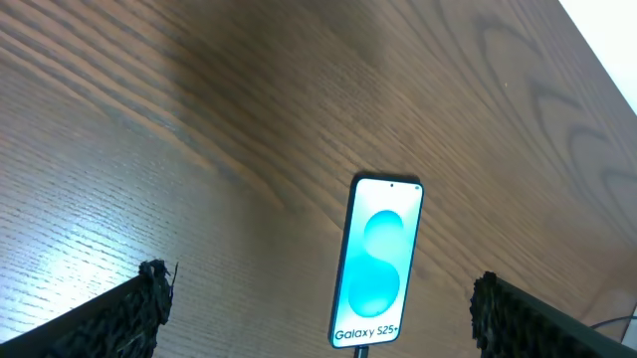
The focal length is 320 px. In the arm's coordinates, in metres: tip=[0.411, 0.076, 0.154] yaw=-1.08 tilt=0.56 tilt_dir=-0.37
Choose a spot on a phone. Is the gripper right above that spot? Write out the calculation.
Phone: at (385, 195)
Where the gripper would land: (225, 204)
Offset right in the picture ≈ 0.137 m
Offset up in the picture ≈ 0.000 m
Picture right, in the arm's axes = (cos(yaw), sin(yaw)) = (cos(-1.08), sin(-1.08)) = (0.471, -0.882)
Picture up, in the arm's axes = (-sin(yaw), cos(yaw)) = (0.882, 0.471)
Move = offset right × picture right + offset up × picture up = 0.137 × (0.471, -0.882) + 0.000 × (0.882, 0.471) = (0.065, -0.121) m
Target = tip + move = (0.411, 0.076) + (0.065, -0.121) = (0.476, -0.045) m
Distance to move = √(0.065² + (-0.121)²) = 0.137 m
Lined up (within 0.02 m)? 0.137 ≥ 0.02, so no
